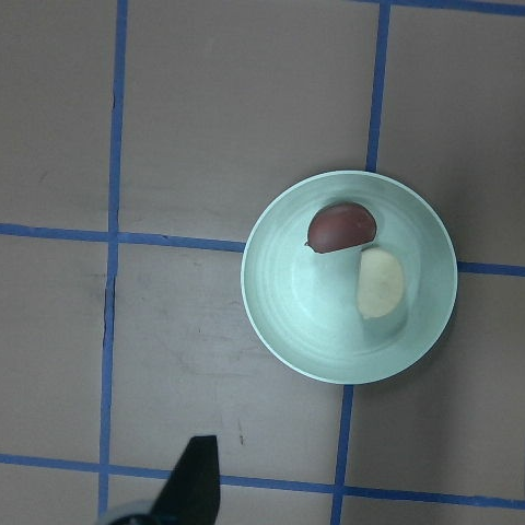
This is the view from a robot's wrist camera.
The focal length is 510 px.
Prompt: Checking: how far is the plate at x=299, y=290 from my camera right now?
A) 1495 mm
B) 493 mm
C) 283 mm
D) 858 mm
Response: B

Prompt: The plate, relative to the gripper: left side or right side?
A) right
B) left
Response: B

